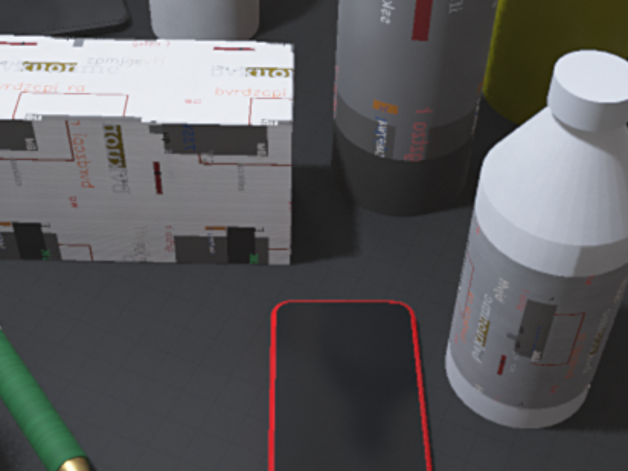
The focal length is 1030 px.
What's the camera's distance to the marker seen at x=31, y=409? Roughly 43.7 cm from the viewpoint.
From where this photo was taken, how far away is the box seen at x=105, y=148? It's 46.7 cm away.
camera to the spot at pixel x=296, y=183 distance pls Depth: 56.5 cm.
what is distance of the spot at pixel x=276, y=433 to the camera The camera is 44.1 cm from the spot at pixel x=276, y=433.
